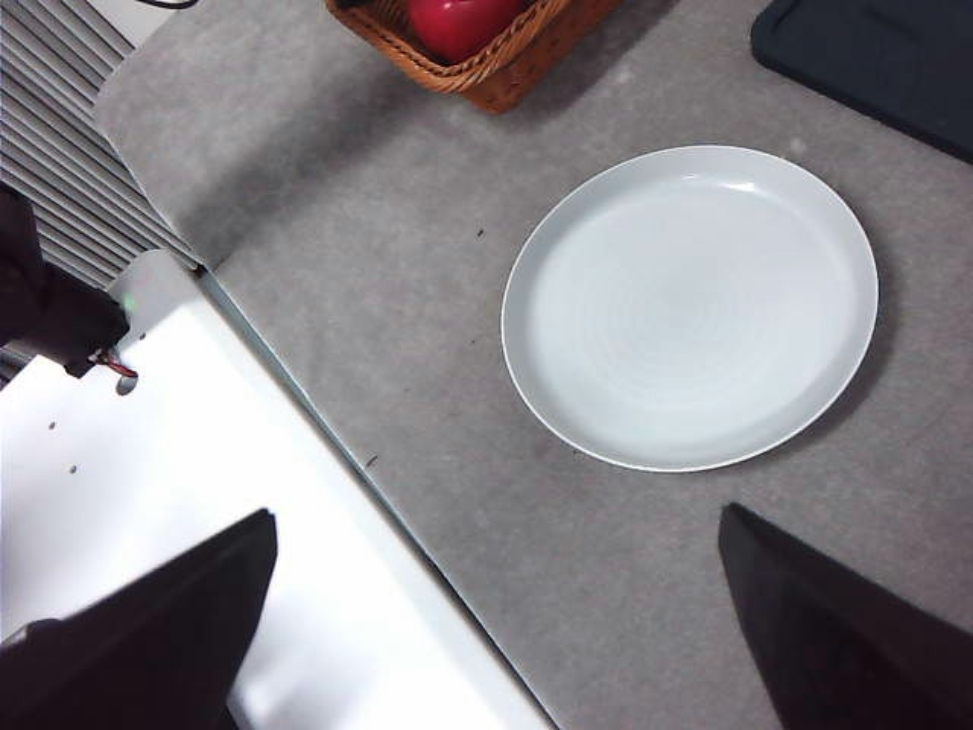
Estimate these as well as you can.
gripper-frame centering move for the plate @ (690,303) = Right 10.1 cm, down 3.0 cm
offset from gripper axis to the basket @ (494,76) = Left 0.2 cm, up 8.3 cm
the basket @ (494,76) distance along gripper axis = 36.3 cm
